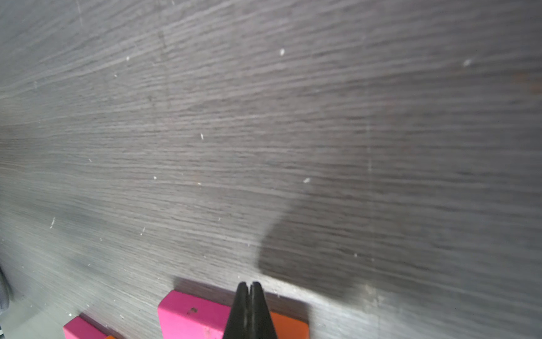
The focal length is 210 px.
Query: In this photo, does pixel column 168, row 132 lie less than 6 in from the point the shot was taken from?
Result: Yes.
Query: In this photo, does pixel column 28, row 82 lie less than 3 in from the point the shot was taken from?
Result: No.
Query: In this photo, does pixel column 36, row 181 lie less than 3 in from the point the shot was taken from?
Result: No.
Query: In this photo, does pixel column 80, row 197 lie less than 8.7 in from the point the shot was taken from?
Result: Yes.
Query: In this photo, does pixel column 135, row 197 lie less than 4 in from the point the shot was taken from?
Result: No.
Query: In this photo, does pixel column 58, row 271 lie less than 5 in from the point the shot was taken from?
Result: No.
